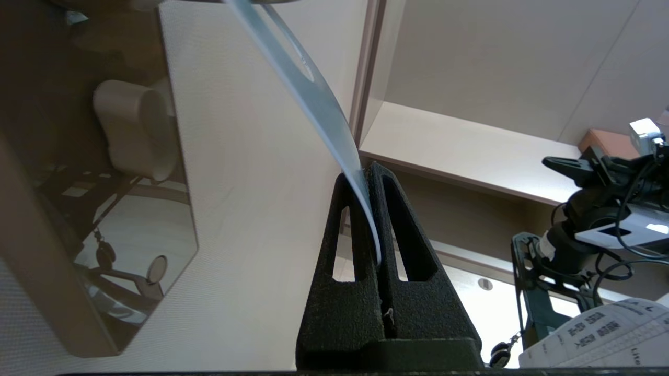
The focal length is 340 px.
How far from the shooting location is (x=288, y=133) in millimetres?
443

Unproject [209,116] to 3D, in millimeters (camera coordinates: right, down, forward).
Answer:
(-90, -53, 239)

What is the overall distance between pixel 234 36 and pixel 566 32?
1221mm

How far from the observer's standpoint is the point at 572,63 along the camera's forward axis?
3.665ft

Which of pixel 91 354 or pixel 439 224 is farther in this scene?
pixel 439 224

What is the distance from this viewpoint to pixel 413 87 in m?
1.348

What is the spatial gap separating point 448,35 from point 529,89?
1.118 ft

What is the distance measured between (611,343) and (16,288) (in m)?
0.514

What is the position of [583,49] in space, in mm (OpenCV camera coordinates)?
(785, -457, 1087)

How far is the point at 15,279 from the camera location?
127 mm

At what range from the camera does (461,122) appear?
134.8 cm

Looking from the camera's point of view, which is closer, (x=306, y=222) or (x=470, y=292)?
(x=306, y=222)

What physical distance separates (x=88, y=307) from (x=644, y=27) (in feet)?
4.753

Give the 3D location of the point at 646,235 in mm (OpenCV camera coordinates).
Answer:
(471, 66, 519)

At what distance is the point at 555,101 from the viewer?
47.22 inches

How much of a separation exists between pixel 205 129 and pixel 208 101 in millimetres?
20

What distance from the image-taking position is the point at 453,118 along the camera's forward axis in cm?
136.2

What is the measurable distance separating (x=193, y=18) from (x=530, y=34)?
48.74 inches

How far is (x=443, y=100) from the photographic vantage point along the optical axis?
1.337 meters

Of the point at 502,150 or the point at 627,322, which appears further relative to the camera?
the point at 502,150

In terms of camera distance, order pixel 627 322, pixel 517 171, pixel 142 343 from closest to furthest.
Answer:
pixel 142 343, pixel 627 322, pixel 517 171

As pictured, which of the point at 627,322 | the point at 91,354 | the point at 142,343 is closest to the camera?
the point at 91,354

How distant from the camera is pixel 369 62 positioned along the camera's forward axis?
95.9cm
